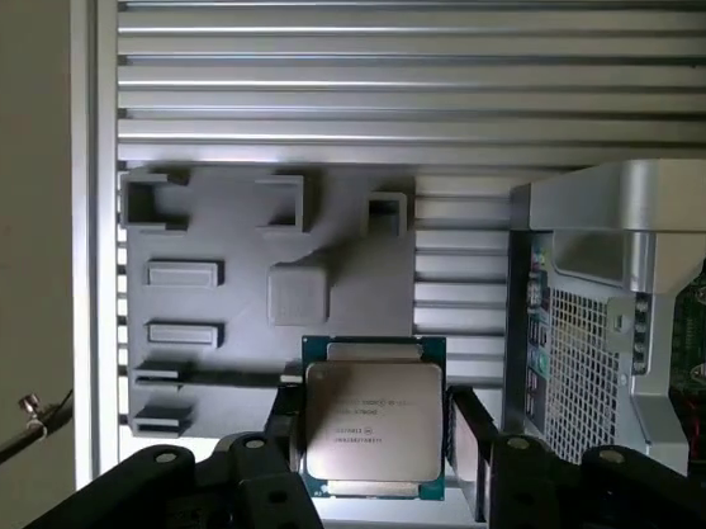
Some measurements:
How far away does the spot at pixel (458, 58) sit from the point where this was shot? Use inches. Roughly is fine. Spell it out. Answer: Fourteen inches.
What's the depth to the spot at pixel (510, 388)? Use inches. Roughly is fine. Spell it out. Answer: Fourteen inches.
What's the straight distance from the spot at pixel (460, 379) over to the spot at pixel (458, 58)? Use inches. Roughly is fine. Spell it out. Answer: Nine inches.
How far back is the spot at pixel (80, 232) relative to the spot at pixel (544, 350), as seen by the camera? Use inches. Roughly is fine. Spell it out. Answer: Two inches.
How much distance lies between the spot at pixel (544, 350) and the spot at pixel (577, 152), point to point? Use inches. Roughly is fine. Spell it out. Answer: Six inches.
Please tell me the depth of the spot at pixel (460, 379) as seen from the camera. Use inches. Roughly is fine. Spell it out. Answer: Fifteen inches.
